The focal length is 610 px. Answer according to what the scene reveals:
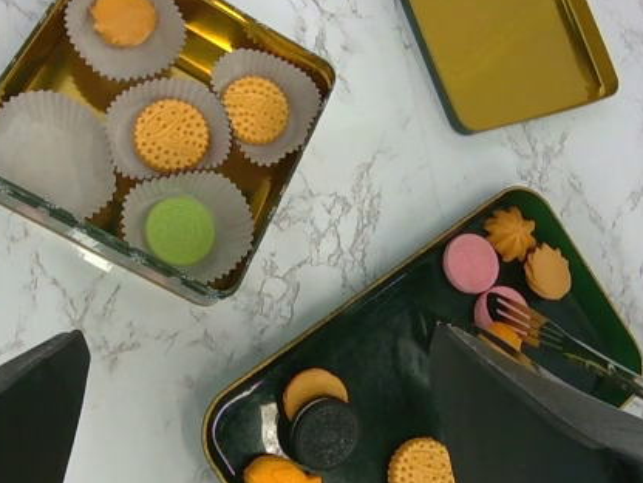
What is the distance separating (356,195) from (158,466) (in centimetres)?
22.8

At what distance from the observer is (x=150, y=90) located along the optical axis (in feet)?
1.246

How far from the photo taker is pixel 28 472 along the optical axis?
106 mm

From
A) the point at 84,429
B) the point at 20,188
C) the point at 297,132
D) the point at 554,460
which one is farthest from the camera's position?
the point at 297,132

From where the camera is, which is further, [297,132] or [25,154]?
[297,132]

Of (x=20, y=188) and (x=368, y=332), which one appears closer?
(x=20, y=188)

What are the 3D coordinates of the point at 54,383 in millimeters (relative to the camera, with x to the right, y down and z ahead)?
(-56, 30, 120)

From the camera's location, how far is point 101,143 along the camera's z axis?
0.353 meters

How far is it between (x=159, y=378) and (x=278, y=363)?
0.077m

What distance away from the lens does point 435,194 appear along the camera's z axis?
0.470 m

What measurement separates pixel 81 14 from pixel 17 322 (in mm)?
194

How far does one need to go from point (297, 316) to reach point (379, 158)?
13.7cm

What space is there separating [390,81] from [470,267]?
0.154m

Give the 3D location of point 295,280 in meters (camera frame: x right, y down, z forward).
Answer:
(-0.018, 0.027, 0.411)

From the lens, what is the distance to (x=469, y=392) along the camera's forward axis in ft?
0.408

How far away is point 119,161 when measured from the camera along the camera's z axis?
1.167 ft

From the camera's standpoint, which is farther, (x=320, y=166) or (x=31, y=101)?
(x=320, y=166)

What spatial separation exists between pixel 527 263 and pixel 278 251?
0.626 feet

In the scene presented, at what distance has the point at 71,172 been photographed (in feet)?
1.139

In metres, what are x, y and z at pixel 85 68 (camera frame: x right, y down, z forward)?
(-0.148, -0.109, 0.372)

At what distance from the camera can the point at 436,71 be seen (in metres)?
0.482

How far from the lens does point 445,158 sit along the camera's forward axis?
0.482 m

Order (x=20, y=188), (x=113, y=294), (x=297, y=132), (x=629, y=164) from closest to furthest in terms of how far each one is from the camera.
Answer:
(x=20, y=188) < (x=113, y=294) < (x=297, y=132) < (x=629, y=164)
